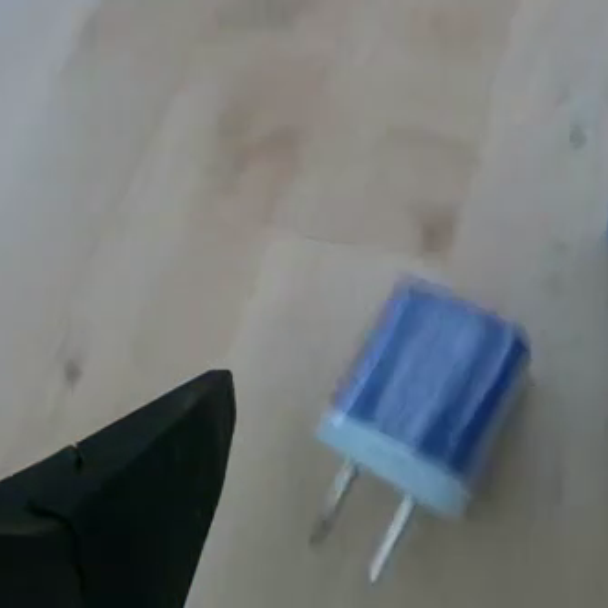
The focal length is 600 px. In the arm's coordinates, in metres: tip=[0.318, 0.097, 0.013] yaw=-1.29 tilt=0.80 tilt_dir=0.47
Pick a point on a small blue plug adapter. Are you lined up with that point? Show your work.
Small blue plug adapter: at (423, 389)
Going straight down, the gripper lands at: (424, 387)
Error right in the image ≈ 0.001 m
Error up in the image ≈ -0.001 m
Image right, in the arm's axes = (cos(yaw), sin(yaw)) = (cos(-1.29), sin(-1.29)) = (0.277, -0.961)
Image up, in the arm's axes = (-sin(yaw), cos(yaw)) = (0.961, 0.277)
Move = error right × image right + error up × image up = 0.001 × (0.277, -0.961) + (-0.001) × (0.961, 0.277) = (-0.001, -0.001) m
Goal = tip + move = (0.318, 0.097) + (-0.001, -0.001) = (0.317, 0.096) m
Length of the move = √((-0.001)² + (-0.001)²) = 0.001 m
Lined up (within 0.02 m)? 0.001 < 0.02, so yes
